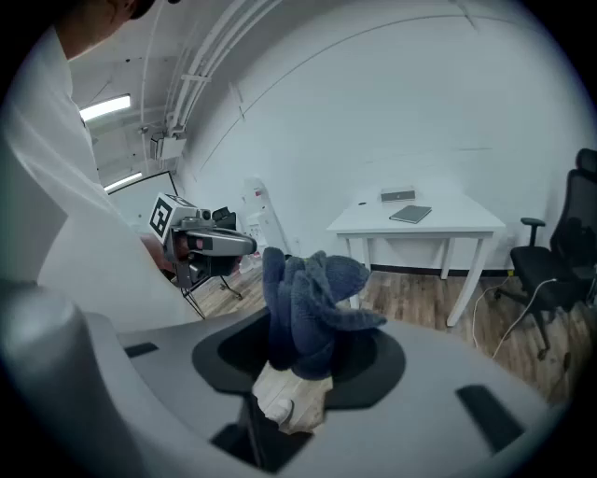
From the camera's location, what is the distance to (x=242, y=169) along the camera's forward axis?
1.897 metres

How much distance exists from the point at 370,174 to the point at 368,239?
0.613 m

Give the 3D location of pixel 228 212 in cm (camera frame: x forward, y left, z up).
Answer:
(222.9, 118.9, 40.0)

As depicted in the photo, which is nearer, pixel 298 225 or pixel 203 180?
pixel 298 225

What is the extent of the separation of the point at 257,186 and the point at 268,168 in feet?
0.909

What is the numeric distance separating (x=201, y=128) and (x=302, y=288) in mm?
3469

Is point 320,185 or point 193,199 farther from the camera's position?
point 193,199

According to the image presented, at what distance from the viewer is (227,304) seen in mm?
1604

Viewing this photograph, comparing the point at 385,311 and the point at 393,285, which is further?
the point at 393,285

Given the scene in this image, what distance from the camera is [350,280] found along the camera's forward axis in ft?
0.318

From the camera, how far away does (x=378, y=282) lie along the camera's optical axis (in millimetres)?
1248

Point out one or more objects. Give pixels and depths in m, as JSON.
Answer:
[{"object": "dark blue cloth", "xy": [309, 303], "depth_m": 0.079}, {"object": "notebook", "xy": [410, 214], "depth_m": 0.617}]

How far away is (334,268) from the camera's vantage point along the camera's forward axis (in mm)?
98

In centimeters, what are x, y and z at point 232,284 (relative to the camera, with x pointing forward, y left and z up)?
(204.3, 103.2, -76.4)

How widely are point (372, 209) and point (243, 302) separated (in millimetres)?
1676

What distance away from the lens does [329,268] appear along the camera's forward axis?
0.098m

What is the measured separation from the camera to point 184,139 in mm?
2156

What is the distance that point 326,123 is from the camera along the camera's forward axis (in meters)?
1.016
